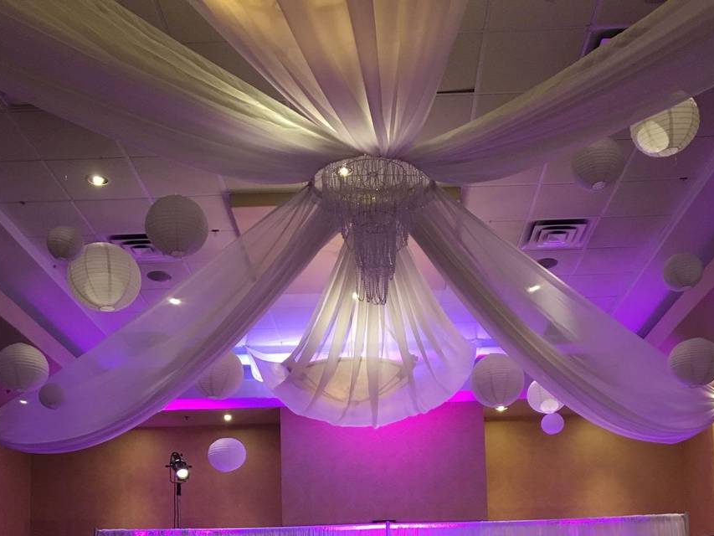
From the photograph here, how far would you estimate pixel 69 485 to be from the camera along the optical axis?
11.3m

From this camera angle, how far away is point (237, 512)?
37.4ft

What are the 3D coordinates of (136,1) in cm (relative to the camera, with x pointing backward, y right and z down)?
(-448, -100, -121)

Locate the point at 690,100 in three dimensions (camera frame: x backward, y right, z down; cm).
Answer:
(-405, 137, -69)

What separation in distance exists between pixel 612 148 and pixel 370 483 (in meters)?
7.03

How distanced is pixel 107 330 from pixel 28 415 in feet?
17.4

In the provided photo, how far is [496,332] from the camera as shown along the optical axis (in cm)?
384

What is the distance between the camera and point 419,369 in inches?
190

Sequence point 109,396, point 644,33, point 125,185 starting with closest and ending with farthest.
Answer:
point 644,33, point 109,396, point 125,185

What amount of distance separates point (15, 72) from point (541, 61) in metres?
3.14

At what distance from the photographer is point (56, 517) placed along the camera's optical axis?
11246 millimetres

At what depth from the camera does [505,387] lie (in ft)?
20.3

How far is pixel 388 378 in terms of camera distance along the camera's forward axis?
4.81m

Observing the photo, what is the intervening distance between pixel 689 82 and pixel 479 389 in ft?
12.3

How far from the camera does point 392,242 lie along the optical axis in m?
3.60

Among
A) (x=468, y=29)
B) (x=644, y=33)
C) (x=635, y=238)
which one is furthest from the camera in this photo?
(x=635, y=238)

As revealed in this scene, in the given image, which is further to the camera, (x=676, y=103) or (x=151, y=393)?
(x=151, y=393)

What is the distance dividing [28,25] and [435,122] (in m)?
3.37

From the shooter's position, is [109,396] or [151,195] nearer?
[109,396]

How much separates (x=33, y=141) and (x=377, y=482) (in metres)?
6.09

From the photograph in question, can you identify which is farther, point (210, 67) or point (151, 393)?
point (151, 393)

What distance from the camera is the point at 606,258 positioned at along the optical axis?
780cm

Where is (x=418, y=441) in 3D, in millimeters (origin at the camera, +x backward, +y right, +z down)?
(-10657, 659, 1874)
